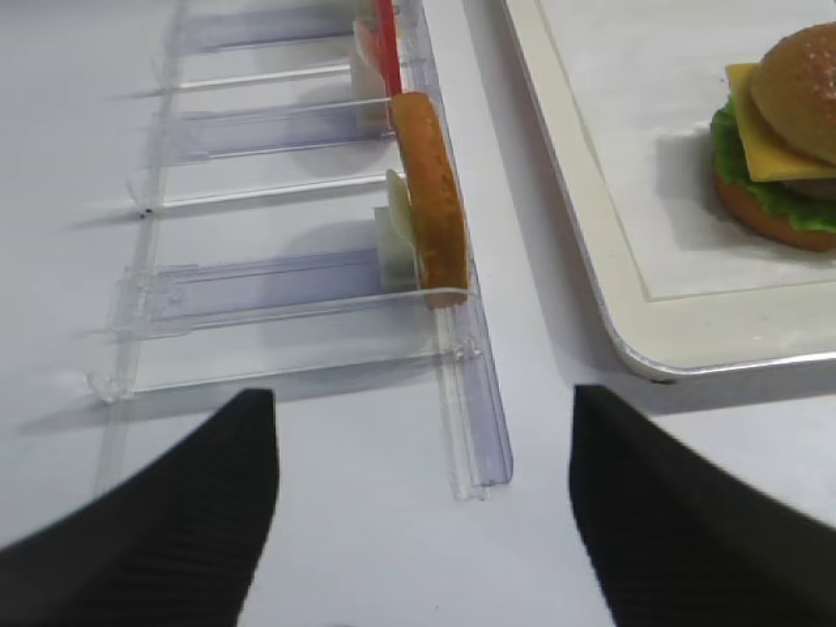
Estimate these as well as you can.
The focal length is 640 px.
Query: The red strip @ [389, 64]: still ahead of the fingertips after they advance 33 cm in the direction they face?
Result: No.
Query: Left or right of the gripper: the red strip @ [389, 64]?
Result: Left.
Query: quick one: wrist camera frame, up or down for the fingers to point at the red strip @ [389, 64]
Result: Shift up, then it points at the red strip @ [389, 64].
